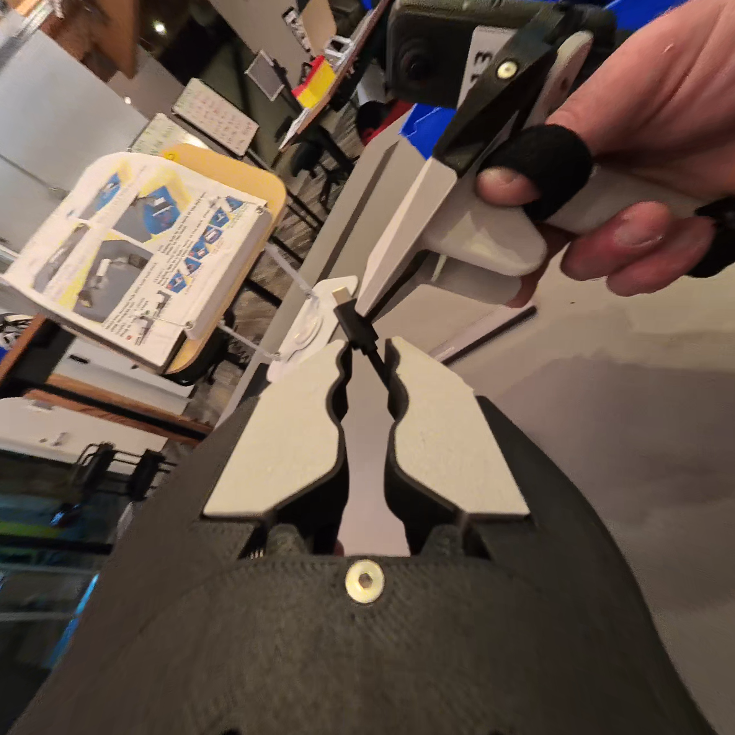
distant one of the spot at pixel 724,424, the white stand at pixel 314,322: The white stand at pixel 314,322.
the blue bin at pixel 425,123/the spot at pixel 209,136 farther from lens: The spot at pixel 209,136.
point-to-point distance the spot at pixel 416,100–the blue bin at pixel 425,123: 0.216 m.
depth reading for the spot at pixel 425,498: 0.066 m.
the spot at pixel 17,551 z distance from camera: 4.357 m.
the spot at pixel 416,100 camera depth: 0.189 m.
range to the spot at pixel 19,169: 3.161 m.
